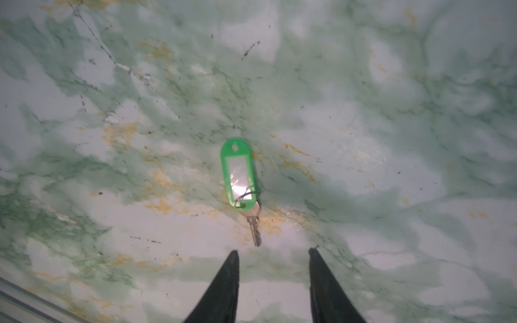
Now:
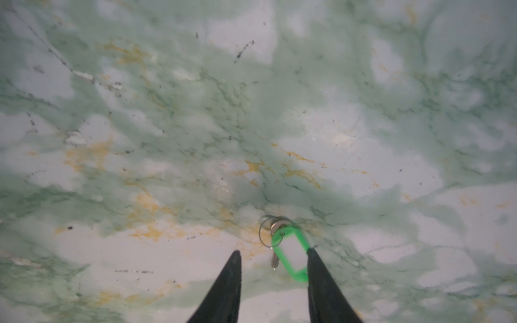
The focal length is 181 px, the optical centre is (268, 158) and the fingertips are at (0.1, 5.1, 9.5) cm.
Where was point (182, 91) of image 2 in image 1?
[196, 83]
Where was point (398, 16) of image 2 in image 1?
[397, 19]
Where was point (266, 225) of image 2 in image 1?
[262, 212]
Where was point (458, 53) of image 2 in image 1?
[463, 55]
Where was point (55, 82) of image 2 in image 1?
[102, 71]
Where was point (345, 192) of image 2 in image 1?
[339, 188]
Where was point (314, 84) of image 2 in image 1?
[312, 82]
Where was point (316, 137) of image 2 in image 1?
[313, 132]
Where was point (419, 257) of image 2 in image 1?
[419, 269]
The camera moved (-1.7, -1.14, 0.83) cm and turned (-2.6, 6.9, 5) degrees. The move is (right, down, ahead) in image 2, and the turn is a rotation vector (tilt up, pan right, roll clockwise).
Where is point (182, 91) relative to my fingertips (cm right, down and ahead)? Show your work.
Same point in image 1: (196, 83)
Lens distortion: small
Without the rotation = (196, 83) rotated by (2.6, -6.9, -5) degrees = (160, 76)
Disparity in x = 160 - 182 = -22 px
Pixels from centre = 160 - 268 = -108 px
Depth = (focal length * move right - pixels from centre * move ahead) / disparity = (181 * (-1.7) - (-108) * 0.83) / (-22) = (-307.7 - (-89.64)) / (-22) = -218.06 / (-22) = 9.9 cm
Right of the camera: about -4.8 cm
Down from the camera: about -3.4 cm
From the fingertips = (right, down, depth) - fingertips = (-4.8, -3.4, 9.9) - (0.1, 5.1, 9.5) = (-4.9, -8.5, 0.4) cm
Between the fingers? no
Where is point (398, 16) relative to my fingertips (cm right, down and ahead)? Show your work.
Same point in image 1: (397, 19)
Lens distortion: small
Without the rotation = (397, 19) rotated by (2.6, -6.9, -5) degrees = (358, 6)
Disparity in x = 358 - 398 = -40 px
Pixels from centre = 358 - 268 = 90 px
Depth = (focal length * move right - pixels from centre * move ahead) / disparity = (181 * (-1.7) - 90 * 0.83) / (-40) = (-307.7 - 74.7) / (-40) = -382.4 / (-40) = 9.6 cm
Right of the camera: about 6.8 cm
Down from the camera: about -7.0 cm
From the fingertips = (right, down, depth) - fingertips = (6.8, -7.0, 9.6) - (0.1, 5.1, 9.5) = (6.7, -12.1, 0.1) cm
Between the fingers? no
